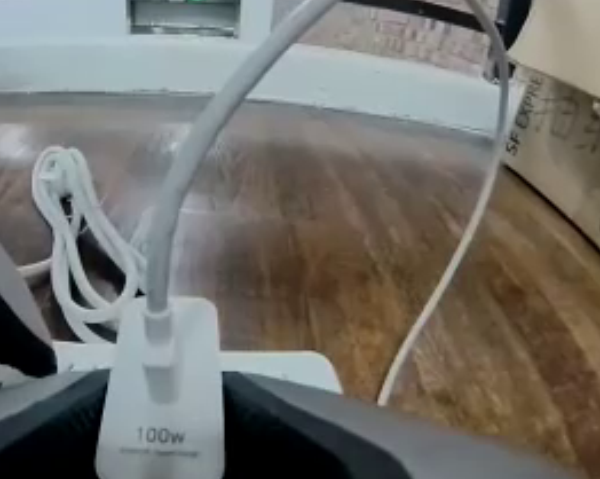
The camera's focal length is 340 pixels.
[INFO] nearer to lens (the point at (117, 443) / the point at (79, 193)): point at (117, 443)
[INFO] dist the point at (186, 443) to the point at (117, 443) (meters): 0.019
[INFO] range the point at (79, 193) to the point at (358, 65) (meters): 0.569
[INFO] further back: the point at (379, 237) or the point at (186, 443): point at (379, 237)
